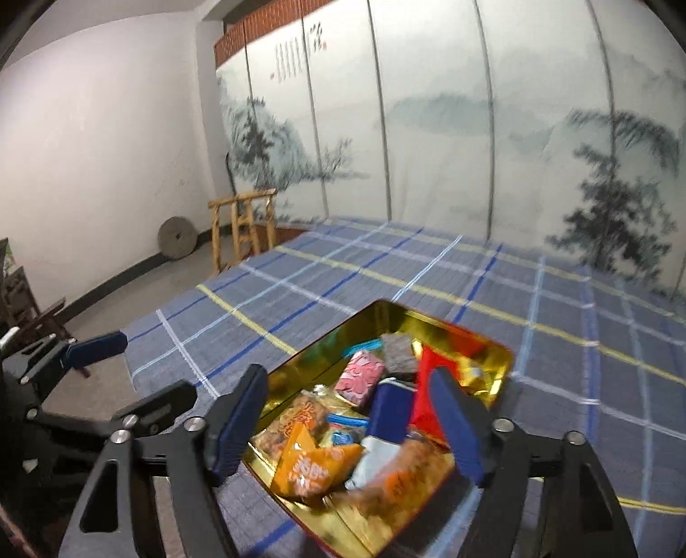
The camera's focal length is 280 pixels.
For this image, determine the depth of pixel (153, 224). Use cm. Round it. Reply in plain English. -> The distance between the lens and pixel (153, 224) is 247 cm.
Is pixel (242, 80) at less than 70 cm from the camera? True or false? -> False.
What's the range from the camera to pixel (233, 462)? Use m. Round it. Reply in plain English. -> Pixel (233, 462) is at a depth of 0.07 m.
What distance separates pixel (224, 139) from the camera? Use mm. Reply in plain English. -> Pixel (224, 139) lies at roughly 2733 mm from the camera.
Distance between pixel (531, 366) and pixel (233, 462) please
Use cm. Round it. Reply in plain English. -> The straight-line distance between pixel (531, 366) and pixel (233, 462) is 32 cm.
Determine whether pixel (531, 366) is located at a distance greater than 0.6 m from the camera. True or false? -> False.
